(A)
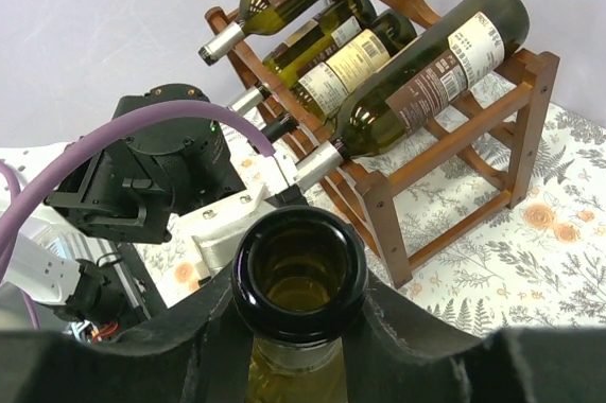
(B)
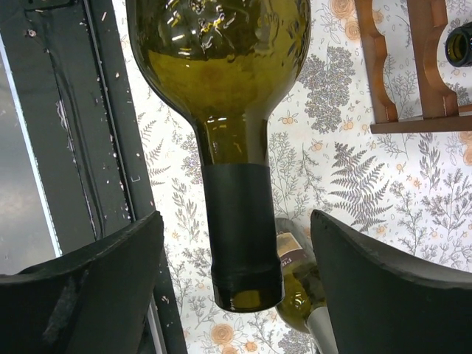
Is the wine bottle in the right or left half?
right
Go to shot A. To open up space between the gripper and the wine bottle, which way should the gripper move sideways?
left
